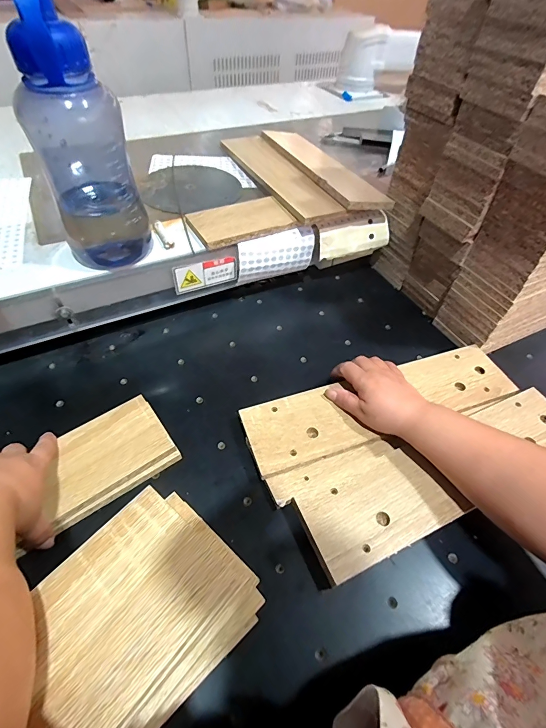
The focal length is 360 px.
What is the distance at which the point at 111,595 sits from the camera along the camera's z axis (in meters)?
0.223

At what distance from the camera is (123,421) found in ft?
1.427

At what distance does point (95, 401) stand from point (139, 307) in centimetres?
15.4

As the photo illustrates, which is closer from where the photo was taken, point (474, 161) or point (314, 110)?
point (474, 161)

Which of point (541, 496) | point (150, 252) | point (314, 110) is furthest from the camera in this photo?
point (314, 110)

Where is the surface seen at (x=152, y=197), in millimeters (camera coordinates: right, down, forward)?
(-207, -286, 615)

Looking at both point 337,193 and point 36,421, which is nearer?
point 36,421

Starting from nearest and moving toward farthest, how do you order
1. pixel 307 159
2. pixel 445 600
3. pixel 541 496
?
pixel 541 496 < pixel 445 600 < pixel 307 159

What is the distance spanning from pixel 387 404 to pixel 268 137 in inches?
25.13

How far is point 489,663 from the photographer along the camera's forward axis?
8.52 inches

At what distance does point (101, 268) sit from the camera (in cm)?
48.6

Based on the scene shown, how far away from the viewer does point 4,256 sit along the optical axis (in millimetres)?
489

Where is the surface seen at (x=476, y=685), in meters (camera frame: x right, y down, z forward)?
(0.115, 0.182, 0.203)

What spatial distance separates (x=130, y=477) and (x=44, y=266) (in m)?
0.305

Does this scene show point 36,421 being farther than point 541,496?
Yes

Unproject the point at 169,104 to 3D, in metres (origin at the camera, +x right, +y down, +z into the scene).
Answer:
(-0.254, -0.635, 0.877)

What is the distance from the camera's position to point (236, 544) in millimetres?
375

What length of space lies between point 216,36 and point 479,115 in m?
1.962

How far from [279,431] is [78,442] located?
0.235 metres

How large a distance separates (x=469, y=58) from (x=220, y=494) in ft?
1.910

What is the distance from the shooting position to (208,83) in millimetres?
1948

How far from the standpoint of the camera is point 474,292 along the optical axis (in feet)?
1.736

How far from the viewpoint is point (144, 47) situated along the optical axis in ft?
5.349
